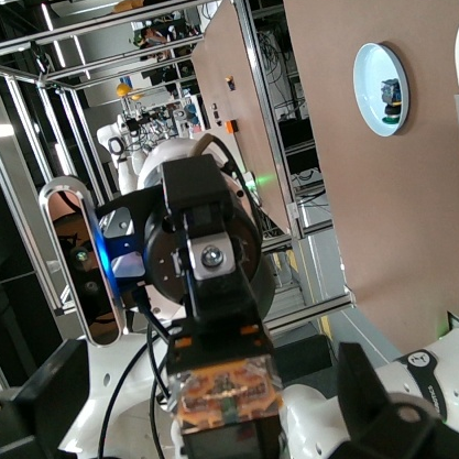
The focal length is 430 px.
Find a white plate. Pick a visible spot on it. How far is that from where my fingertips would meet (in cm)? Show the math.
Where the fingertips would meet: at (216, 351), depth: about 16.4 cm
White plate: at (378, 65), depth: about 83.6 cm
Forward = object depth - fingertip depth = 83.6 - 16.4 = 67.2 cm
Right of the fingertips: about 27.3 cm
Down from the fingertips: about -31.8 cm
Straight-line distance = sqrt(forward^2 + right^2 + down^2) = sqrt(67.2^2 + 27.3^2 + (-31.8)^2) = 79.2 cm
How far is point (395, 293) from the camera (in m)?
1.110
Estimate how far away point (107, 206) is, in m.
0.276
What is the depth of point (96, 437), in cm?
47.6
